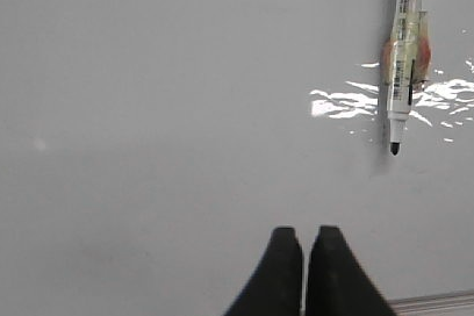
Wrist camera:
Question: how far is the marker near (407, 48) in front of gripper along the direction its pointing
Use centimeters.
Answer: 23.3 centimeters.

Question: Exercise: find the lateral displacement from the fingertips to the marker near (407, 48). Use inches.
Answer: Right: 2.5 inches.

